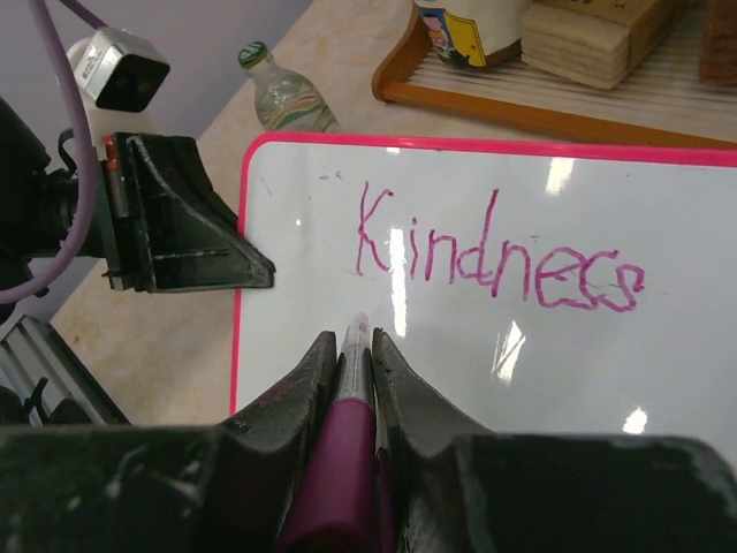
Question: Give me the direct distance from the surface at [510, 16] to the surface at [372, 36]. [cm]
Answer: 25.3

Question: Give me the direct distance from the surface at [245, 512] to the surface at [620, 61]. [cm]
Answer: 45.3

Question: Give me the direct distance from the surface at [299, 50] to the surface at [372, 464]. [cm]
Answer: 72.5

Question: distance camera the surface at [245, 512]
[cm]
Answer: 4.4

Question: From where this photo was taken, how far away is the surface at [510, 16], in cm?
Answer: 42.4

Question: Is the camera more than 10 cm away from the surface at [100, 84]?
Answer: yes

